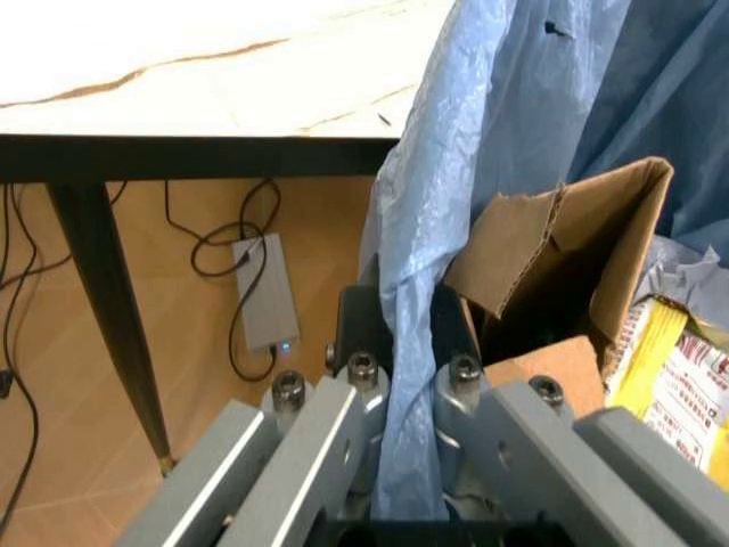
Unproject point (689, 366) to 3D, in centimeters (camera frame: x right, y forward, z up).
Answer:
(14.8, 16.6, -3.0)

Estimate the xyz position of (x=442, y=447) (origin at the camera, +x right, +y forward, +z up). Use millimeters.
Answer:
(21, 95, -33)

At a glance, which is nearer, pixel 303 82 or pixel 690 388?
pixel 690 388

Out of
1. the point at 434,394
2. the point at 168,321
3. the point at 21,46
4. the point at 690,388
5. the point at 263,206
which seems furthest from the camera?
the point at 263,206

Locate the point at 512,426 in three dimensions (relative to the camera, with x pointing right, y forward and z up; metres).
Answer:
(0.031, 0.076, -0.023)

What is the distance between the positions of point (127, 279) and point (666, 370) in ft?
1.614

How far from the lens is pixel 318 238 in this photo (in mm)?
1134

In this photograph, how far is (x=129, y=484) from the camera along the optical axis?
79.6 centimetres

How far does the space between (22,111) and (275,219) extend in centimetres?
92.5

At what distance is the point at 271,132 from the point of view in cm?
24.0

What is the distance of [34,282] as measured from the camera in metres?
0.940

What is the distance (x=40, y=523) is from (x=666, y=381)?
104.4 centimetres

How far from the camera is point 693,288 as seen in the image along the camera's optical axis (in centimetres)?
17.6

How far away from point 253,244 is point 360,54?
2.679ft

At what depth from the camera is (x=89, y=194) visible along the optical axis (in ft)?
1.034

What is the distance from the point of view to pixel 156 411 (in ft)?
2.035

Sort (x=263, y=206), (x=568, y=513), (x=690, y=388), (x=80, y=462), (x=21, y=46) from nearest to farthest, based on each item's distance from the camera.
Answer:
(x=568, y=513) → (x=690, y=388) → (x=21, y=46) → (x=80, y=462) → (x=263, y=206)

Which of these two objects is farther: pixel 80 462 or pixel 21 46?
pixel 80 462

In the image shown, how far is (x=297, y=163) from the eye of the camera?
0.258m

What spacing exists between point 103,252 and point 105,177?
0.564 feet

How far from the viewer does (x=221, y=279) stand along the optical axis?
1018 millimetres

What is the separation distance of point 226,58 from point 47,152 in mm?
116

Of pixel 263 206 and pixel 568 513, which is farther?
pixel 263 206
